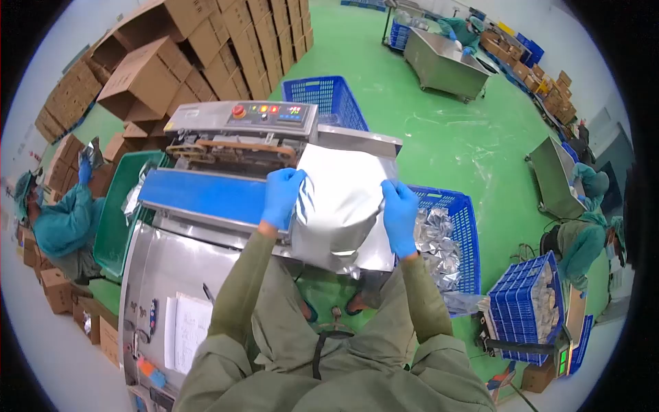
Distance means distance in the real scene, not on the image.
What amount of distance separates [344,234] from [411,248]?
0.452 ft

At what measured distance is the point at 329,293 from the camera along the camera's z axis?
108.1cm

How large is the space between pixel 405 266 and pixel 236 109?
605 mm

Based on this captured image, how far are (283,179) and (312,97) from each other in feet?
3.75

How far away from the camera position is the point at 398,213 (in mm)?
368

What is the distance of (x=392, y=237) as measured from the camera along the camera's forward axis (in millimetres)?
383

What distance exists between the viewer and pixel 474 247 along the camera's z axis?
79.8 cm

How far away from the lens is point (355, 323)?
1.01 metres

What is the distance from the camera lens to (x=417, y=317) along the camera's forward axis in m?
0.38

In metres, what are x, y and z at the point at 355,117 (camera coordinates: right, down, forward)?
(0.220, -0.561, 1.109)

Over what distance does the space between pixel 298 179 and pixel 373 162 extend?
0.525 ft

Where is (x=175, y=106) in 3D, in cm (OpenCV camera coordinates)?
(-60.3, -46.2, 65.8)

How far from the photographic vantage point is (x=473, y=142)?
4.745 feet

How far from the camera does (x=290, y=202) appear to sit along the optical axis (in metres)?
0.42

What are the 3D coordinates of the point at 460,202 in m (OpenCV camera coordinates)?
(0.746, -0.068, 0.916)

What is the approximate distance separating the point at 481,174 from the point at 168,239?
6.936 ft

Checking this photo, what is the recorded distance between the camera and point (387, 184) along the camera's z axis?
0.39 m
